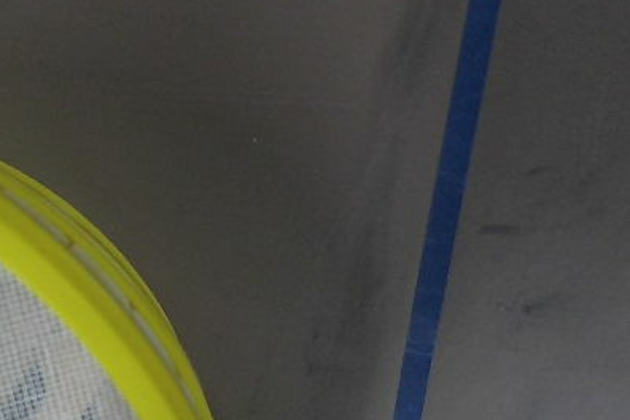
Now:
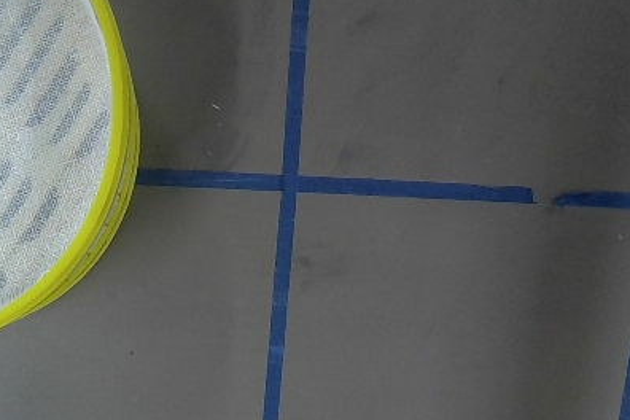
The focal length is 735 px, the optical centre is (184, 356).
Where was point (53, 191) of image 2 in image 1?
out of view
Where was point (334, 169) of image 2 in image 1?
out of view
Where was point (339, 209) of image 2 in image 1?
out of view
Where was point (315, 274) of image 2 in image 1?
out of view
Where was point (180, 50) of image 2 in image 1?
[213, 346]
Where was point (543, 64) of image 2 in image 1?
out of view
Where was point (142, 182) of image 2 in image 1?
out of view
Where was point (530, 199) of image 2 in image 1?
out of view
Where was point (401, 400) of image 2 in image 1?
out of view
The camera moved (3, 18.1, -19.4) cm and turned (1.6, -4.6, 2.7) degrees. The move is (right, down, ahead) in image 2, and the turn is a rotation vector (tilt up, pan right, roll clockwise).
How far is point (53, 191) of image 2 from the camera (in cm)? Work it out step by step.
Same point in image 1: out of view, so can't triangulate
Estimated depth ≈ 35.8 cm
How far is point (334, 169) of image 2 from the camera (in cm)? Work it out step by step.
Same point in image 1: out of view, so can't triangulate
Estimated depth ≈ 44.6 cm
